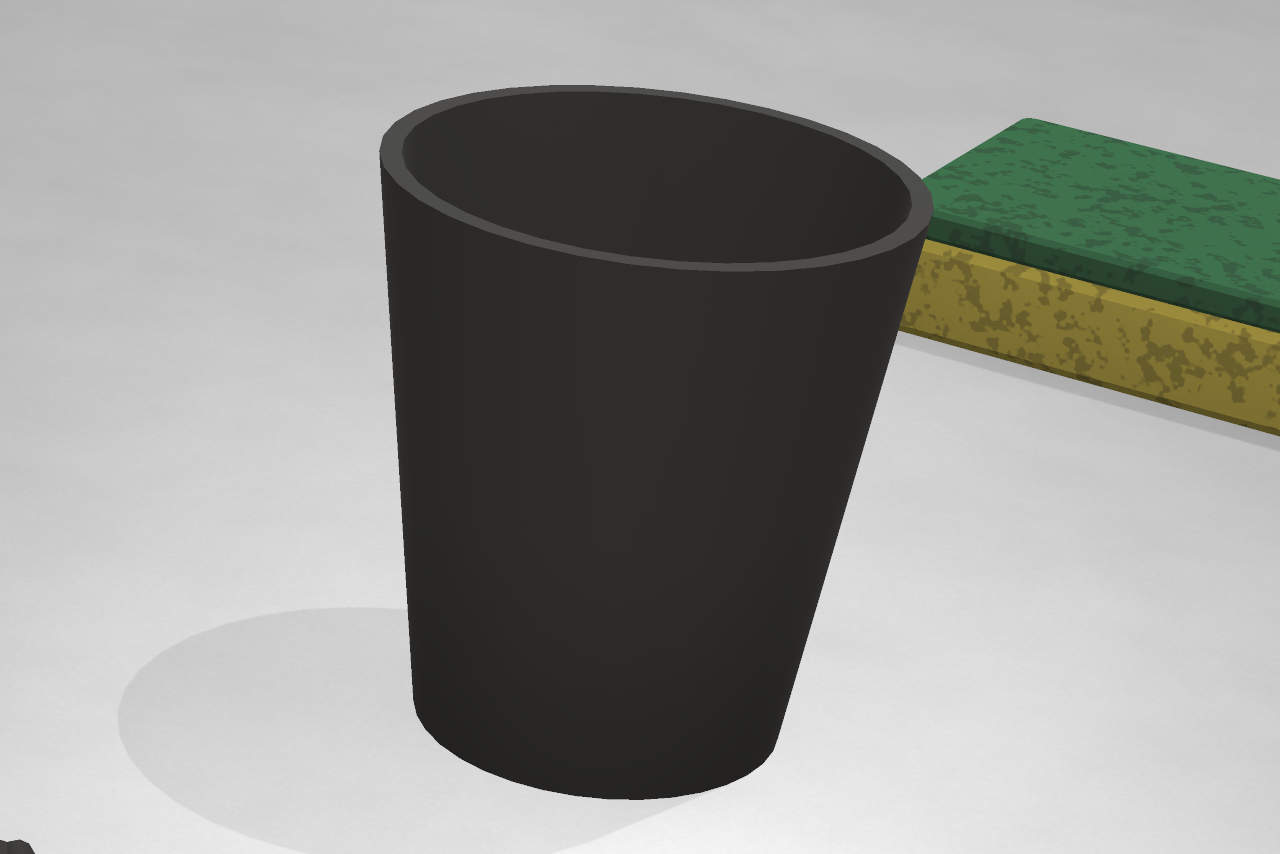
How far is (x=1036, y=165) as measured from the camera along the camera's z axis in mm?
716

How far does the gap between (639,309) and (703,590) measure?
45mm

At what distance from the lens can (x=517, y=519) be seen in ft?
1.624

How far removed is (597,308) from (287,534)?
123 mm

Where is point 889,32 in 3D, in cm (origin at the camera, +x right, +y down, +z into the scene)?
(5.9, -9.4, 88.3)

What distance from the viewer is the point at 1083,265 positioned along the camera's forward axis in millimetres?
673

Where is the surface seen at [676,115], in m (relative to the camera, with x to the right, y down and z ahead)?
(0.005, -0.045, 0.540)

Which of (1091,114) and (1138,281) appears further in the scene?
(1091,114)

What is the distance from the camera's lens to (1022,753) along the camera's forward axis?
1.773ft

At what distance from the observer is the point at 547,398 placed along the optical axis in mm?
484

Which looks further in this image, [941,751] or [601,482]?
[941,751]

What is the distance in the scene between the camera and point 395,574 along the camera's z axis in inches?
22.61

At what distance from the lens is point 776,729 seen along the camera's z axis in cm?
52.9

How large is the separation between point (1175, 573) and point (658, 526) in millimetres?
143

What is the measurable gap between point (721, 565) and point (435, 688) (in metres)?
0.049

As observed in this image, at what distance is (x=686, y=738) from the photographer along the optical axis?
1.678 ft

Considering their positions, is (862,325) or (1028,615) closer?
(862,325)
